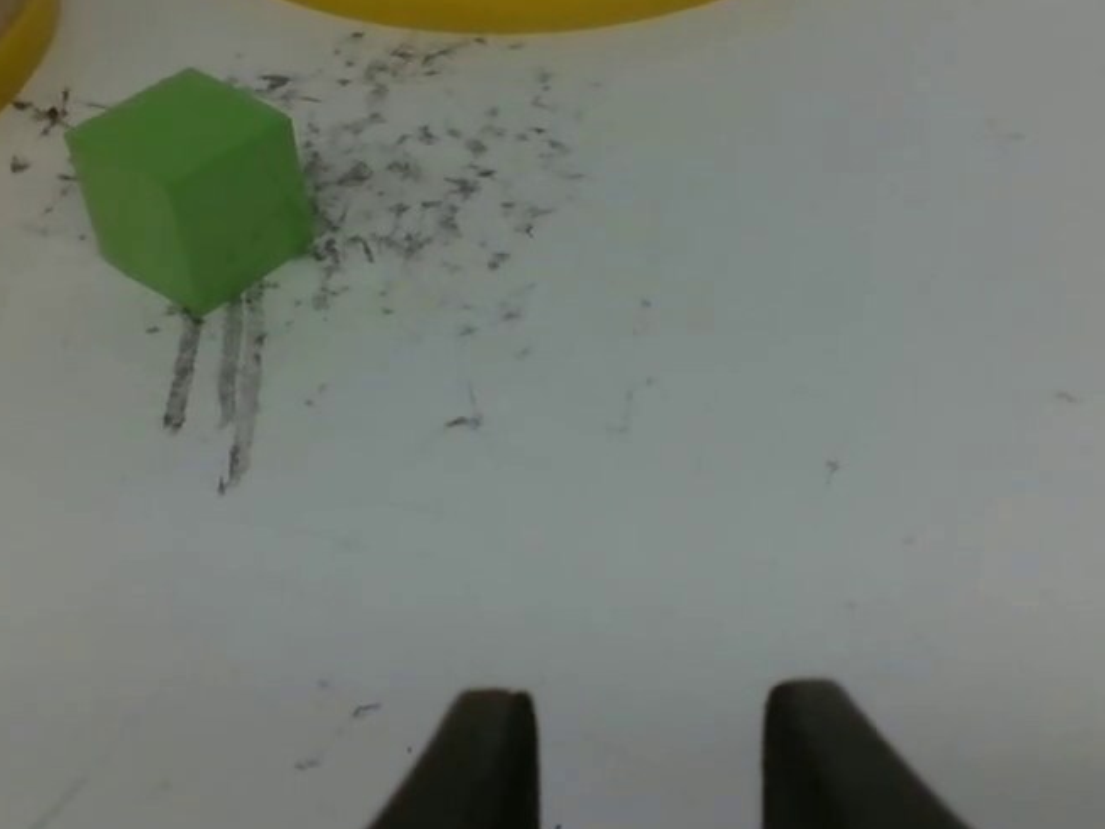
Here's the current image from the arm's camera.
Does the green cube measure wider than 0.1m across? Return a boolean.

false

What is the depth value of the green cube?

Its depth is about 0.318m.

